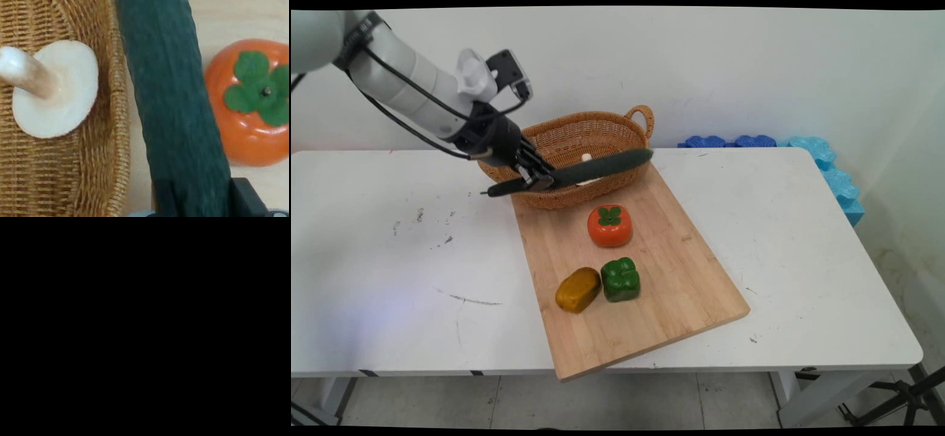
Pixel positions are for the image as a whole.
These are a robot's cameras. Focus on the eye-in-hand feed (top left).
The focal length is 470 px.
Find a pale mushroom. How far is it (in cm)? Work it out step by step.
Position in the image: (47, 86)
Edge pixels: (41, 49), (51, 137)
Apparent span = √((51 − 41)² + (137 − 49)²) = 89 px
Actual span ≈ 6.7 cm
Depth = focal length × actual span ÷ apparent span = 470 × 6.7 ÷ 89 = 35.4 cm
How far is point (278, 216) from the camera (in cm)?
15.0
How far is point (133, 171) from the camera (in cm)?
35.7
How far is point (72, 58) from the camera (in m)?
0.338
